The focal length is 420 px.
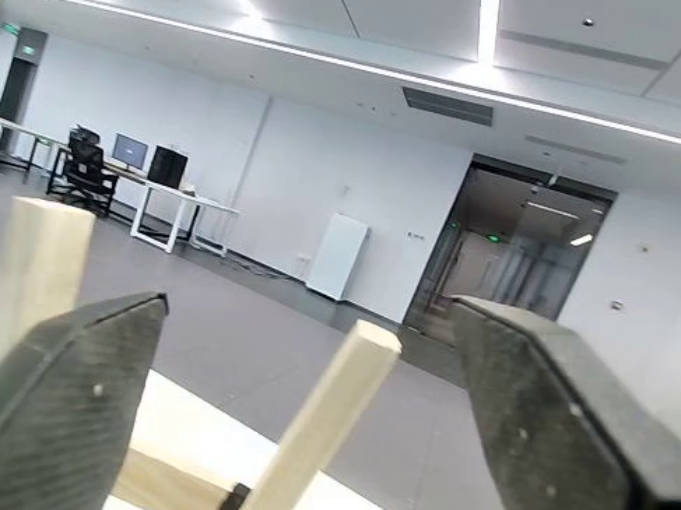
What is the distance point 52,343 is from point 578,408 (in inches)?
3.10

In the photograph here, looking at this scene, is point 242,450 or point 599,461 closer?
point 599,461

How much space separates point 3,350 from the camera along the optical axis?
0.575ft

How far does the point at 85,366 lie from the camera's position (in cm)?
6.4

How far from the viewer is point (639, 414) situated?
0.209ft

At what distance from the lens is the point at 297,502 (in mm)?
174

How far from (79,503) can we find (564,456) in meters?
0.07

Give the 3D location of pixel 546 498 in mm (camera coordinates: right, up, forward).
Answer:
(33, -39, 68)

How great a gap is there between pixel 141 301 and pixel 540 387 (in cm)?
7.5

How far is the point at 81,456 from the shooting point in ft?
0.21

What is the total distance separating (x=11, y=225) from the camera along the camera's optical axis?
0.18 m

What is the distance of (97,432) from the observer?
6.7 cm

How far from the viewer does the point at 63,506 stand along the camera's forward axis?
5.8 cm

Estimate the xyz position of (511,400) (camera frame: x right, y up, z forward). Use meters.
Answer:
(0.031, -0.027, 0.078)

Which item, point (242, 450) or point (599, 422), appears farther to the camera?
point (242, 450)

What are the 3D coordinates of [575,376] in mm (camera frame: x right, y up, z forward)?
(36, -19, 68)

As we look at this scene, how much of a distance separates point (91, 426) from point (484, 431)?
0.239ft

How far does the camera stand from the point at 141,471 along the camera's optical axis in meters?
0.19
